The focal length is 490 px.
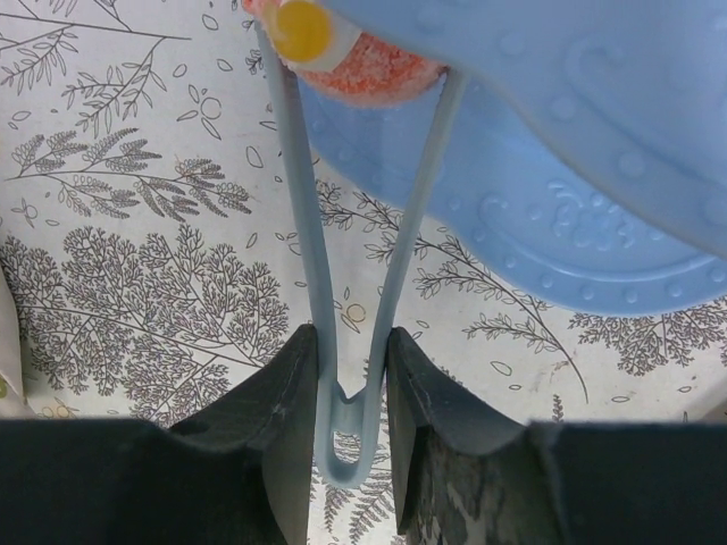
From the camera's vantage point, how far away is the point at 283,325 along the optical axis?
0.652 ft

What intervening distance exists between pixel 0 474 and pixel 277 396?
0.060 meters

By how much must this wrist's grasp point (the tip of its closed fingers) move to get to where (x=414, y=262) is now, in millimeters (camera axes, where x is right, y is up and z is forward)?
(22, 24, 33)

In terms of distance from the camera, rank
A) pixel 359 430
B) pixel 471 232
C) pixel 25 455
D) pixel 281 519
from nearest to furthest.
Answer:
pixel 25 455
pixel 281 519
pixel 471 232
pixel 359 430

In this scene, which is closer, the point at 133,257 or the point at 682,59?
the point at 682,59

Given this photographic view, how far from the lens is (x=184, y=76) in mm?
182

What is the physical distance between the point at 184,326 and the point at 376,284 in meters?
0.086

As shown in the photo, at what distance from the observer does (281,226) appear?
7.43 inches

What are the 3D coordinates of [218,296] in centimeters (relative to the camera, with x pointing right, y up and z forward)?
(-6.0, -1.0, 20.1)

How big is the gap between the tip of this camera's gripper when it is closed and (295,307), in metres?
0.053

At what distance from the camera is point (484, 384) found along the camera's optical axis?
0.618ft

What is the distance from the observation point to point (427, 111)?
152 millimetres

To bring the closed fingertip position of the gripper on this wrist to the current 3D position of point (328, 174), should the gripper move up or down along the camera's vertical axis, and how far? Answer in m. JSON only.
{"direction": "up", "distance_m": 0.056}

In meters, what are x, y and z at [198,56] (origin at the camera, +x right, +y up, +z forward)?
(-0.061, 0.079, 0.179)

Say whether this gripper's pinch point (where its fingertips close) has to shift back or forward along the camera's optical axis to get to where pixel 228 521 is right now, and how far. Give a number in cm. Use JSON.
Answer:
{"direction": "back", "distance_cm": 9.4}

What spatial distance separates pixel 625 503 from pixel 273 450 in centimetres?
4.8

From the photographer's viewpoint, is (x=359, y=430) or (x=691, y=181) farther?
(x=359, y=430)

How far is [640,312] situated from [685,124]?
0.132m

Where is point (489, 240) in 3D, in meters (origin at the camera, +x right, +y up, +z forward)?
(0.042, 0.011, 0.165)

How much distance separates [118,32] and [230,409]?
0.544 ft

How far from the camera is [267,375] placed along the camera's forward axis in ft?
0.332

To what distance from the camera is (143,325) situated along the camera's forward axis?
0.212m

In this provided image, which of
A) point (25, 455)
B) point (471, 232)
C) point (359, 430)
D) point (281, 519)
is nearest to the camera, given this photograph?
point (25, 455)

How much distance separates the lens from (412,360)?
0.366ft

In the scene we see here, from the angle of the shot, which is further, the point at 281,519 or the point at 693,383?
the point at 693,383

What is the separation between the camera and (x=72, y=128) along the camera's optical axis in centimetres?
19.6

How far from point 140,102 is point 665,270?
196 millimetres
